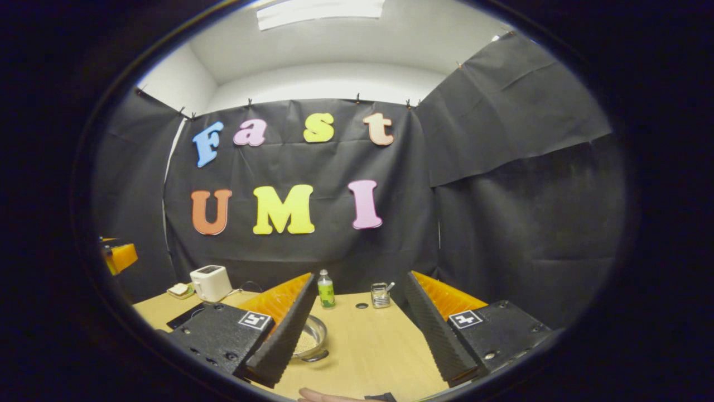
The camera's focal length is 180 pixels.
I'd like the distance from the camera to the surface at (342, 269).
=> 37.6 in, roughly.
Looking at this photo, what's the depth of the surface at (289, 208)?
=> I'd estimate 37.7 in.
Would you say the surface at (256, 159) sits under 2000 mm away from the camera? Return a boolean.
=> true
